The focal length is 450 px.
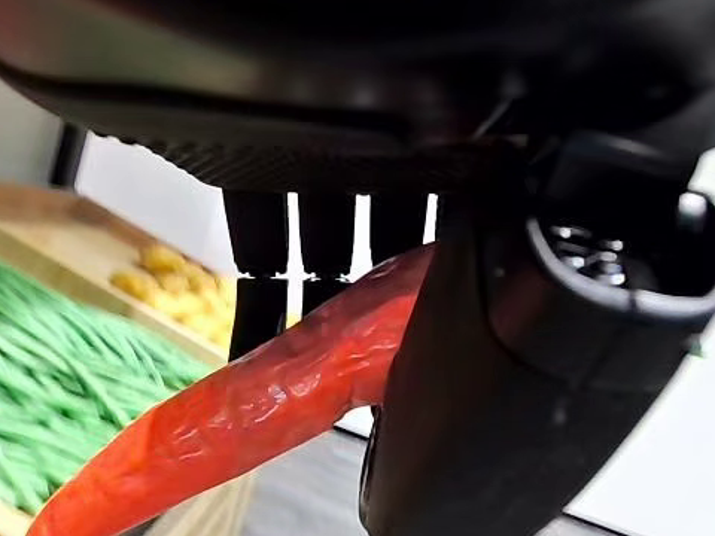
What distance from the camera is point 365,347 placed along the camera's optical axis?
0.095 m

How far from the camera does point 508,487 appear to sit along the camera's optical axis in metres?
0.058

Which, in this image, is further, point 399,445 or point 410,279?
point 410,279

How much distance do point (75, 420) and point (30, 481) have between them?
85 mm

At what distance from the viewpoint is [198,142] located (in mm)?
62

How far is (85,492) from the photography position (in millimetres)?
96

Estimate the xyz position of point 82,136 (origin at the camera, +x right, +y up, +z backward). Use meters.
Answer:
(-0.588, 0.280, -1.011)

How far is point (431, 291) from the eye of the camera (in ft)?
0.198

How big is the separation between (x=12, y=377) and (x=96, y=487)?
1.237 feet

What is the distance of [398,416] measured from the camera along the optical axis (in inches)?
2.62

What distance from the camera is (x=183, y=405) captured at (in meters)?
0.098

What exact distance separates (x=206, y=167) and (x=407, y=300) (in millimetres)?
47

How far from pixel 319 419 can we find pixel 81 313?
20.21 inches

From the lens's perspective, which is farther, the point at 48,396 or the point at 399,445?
the point at 48,396

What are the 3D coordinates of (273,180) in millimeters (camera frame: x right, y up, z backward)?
(-16, 16, -87)

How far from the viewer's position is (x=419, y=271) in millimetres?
100

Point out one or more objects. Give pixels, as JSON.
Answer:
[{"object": "red tapered vegetable", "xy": [240, 408]}]

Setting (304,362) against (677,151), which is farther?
(304,362)
